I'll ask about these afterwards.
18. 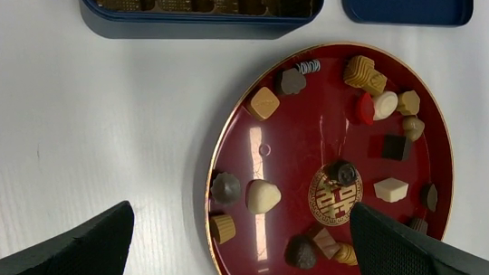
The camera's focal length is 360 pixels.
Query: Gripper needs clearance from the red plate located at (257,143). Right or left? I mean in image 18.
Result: left
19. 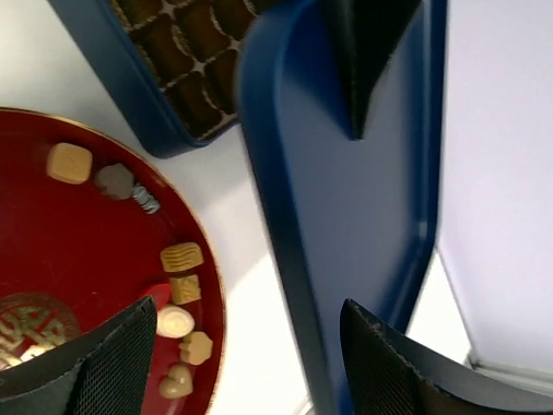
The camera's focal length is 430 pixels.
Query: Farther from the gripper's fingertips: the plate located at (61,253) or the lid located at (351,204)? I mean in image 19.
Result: the plate
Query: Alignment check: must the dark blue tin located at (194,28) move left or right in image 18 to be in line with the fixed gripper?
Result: right
